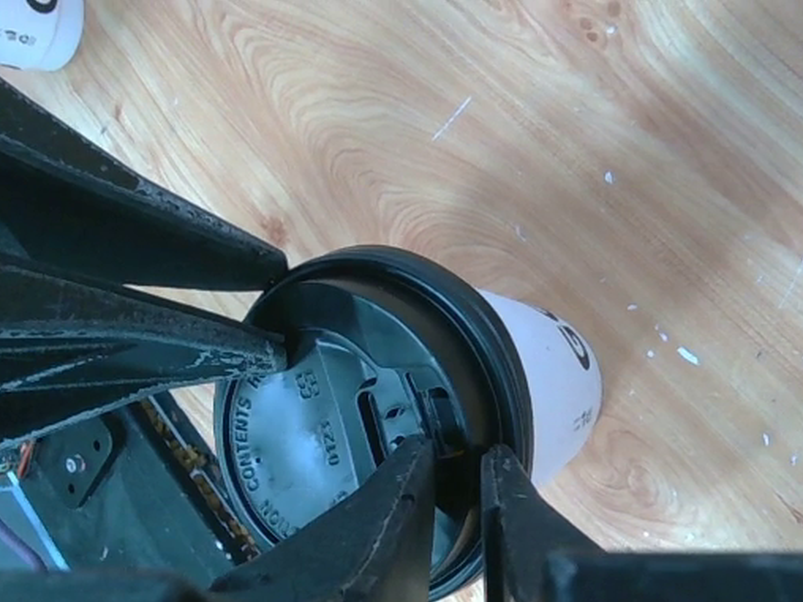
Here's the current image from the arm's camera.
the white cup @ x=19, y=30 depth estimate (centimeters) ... 34.3
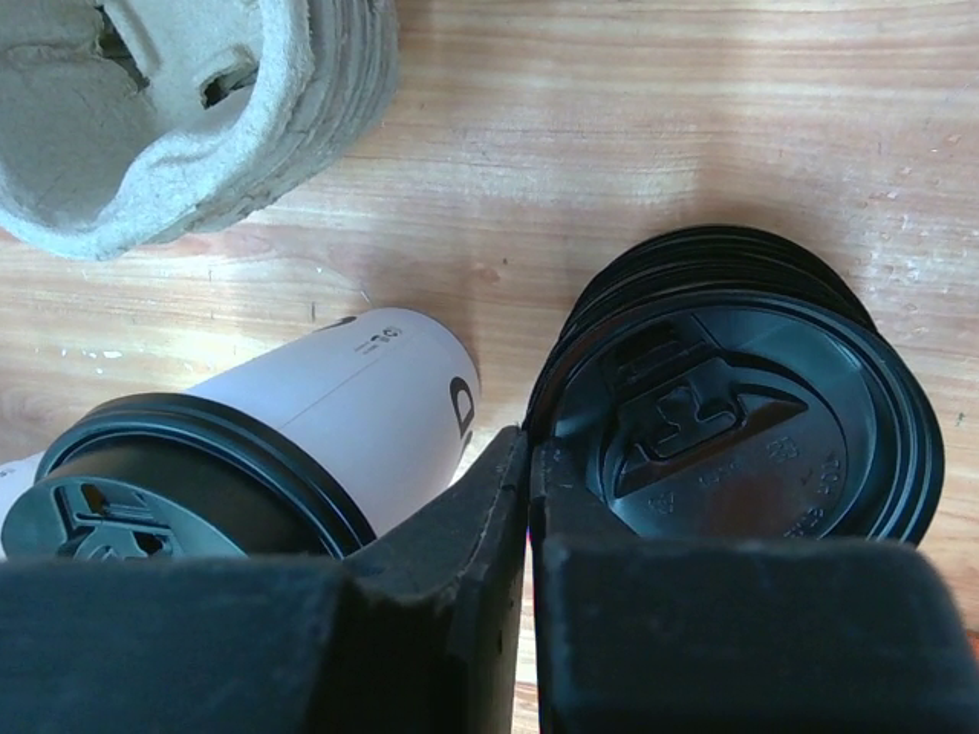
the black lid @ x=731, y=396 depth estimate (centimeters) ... 16.0
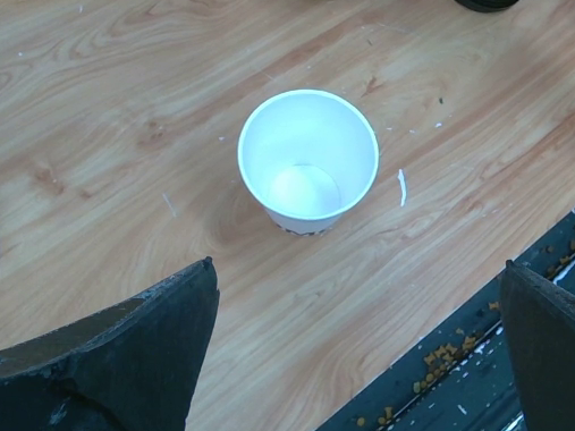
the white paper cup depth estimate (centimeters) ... 39.7
